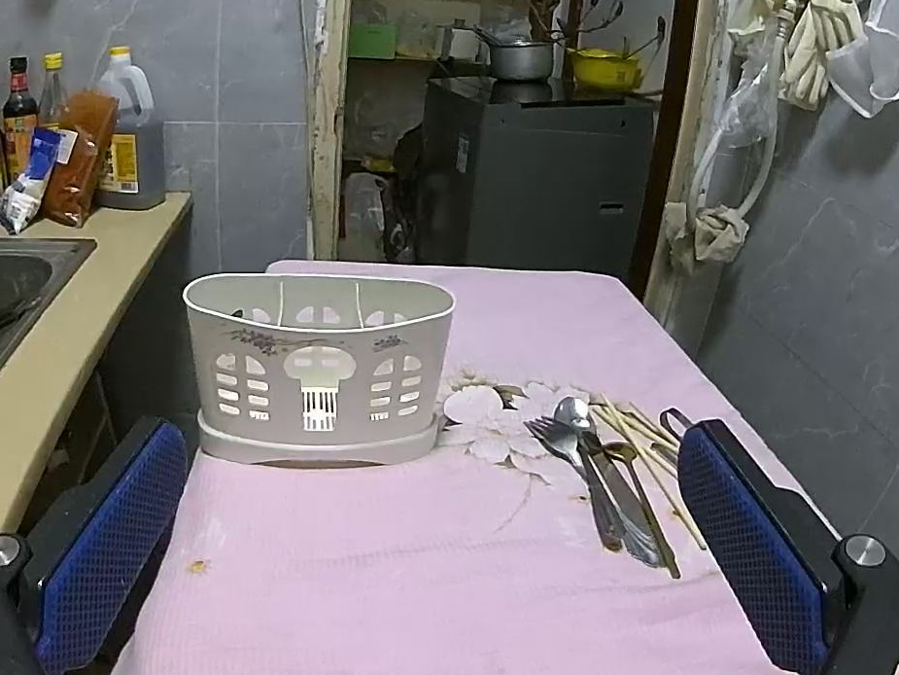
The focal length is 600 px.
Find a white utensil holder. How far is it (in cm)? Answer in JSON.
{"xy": [309, 372], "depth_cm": 38.2}
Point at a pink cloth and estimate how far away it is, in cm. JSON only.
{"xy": [418, 648], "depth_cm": 27.9}
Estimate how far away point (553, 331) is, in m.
0.64
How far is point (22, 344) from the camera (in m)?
0.48
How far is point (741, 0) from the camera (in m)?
0.96
